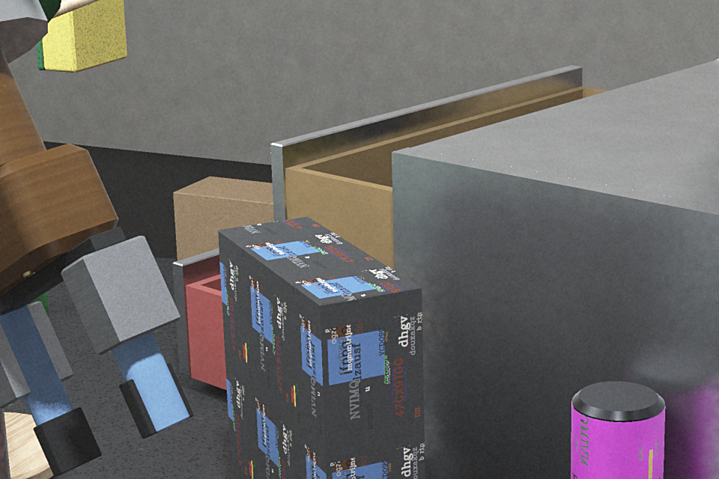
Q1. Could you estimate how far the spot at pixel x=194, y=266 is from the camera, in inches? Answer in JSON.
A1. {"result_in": 49.9}

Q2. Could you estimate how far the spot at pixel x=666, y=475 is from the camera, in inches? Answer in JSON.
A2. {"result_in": 37.3}

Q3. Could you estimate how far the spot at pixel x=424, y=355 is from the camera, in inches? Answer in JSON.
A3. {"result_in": 41.8}

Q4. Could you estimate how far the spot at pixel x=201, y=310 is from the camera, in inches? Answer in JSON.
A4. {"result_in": 49.5}

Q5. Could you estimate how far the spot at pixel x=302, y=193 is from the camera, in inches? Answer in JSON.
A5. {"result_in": 45.1}

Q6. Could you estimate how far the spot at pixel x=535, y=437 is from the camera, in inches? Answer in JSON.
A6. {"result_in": 39.8}

